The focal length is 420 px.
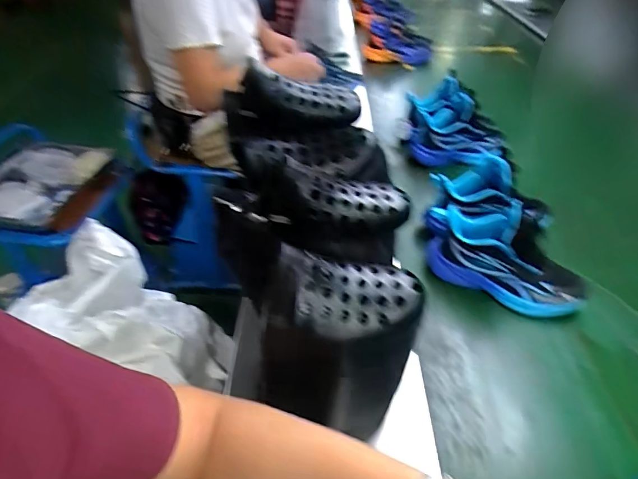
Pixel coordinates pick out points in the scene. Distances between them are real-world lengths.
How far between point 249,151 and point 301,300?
0.202 meters

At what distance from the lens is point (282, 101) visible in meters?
0.477

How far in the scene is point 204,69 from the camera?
857 mm

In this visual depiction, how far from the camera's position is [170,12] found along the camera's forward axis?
81.8 cm

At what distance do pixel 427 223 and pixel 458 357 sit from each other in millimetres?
277

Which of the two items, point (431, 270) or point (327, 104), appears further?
point (431, 270)

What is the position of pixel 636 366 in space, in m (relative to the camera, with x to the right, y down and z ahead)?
(0.430, 0.172, 0.566)

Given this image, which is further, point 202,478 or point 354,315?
point 354,315

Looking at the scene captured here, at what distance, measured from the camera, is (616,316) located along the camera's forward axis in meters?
0.623

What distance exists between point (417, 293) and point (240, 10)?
0.823 metres

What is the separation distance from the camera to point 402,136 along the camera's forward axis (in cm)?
104.6

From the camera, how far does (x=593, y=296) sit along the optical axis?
644 mm

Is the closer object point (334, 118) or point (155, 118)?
point (334, 118)

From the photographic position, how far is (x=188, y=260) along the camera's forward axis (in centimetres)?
142.1

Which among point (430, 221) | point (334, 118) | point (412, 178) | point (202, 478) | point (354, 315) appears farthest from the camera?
point (412, 178)

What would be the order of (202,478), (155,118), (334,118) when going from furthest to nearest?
(155,118)
(334,118)
(202,478)

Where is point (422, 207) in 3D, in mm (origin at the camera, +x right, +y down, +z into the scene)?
(191, -59, 767)

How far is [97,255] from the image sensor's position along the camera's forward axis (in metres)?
0.802

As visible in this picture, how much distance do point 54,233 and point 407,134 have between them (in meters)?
0.886

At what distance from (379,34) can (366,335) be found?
1.395 metres

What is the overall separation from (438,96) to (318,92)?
569mm

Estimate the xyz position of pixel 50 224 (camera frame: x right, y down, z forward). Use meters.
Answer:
(-0.644, -0.036, 1.000)

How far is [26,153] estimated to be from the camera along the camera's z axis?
3.938 ft
